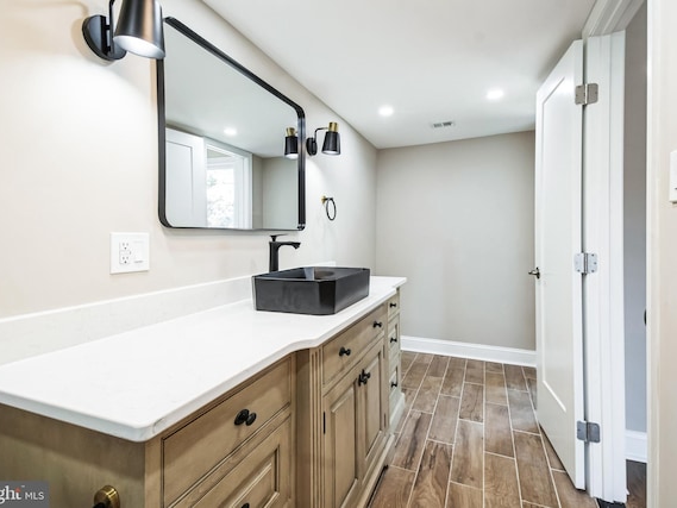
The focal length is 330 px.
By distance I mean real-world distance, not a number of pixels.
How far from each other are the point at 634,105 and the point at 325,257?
6.63ft

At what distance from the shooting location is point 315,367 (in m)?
1.03

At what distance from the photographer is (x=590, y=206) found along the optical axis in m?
1.48

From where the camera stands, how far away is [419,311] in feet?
11.5

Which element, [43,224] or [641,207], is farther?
[641,207]

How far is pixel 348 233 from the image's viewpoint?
2874mm

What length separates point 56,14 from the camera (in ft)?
3.04

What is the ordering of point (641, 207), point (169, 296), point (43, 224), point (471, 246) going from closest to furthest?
point (43, 224) → point (169, 296) → point (641, 207) → point (471, 246)

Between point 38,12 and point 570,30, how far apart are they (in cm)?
208

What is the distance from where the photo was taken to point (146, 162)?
3.85ft

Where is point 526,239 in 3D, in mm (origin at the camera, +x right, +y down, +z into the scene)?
(1755, -134, 3023)

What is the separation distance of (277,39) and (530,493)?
2.51 metres

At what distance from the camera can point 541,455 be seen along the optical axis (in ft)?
5.87

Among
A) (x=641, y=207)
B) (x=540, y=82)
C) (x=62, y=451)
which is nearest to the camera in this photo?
(x=62, y=451)

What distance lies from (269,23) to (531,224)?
2.68m

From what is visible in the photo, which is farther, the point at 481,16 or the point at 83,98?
the point at 481,16

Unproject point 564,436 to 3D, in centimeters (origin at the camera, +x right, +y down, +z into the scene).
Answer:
(116, 93, 166)

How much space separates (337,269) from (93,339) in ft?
4.09

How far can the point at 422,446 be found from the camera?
1895mm

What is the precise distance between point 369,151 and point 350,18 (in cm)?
191

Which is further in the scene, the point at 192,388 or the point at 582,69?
the point at 582,69

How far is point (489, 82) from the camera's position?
2103 mm

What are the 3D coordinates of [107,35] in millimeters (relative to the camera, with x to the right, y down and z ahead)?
(-704, -669, 1028)
